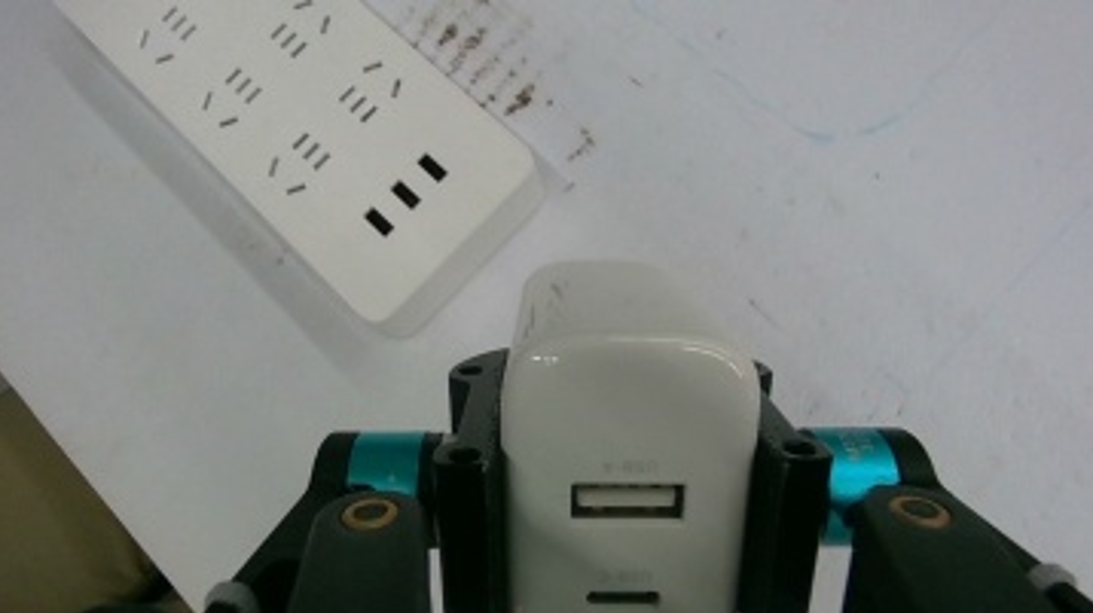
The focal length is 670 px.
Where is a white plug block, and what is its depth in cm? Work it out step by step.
Location: (630, 385)
Edges: (508, 481), (746, 481)
Size in the image = 746 − 508 = 238 px
Real size ≈ 2.9 cm
Depth = focal length × real size / size in the image = 670 × 2.9 / 238 = 8.2 cm
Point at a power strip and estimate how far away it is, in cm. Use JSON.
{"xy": [380, 169], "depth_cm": 24.7}
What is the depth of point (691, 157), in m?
0.262
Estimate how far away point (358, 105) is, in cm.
25.2
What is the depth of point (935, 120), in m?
0.252
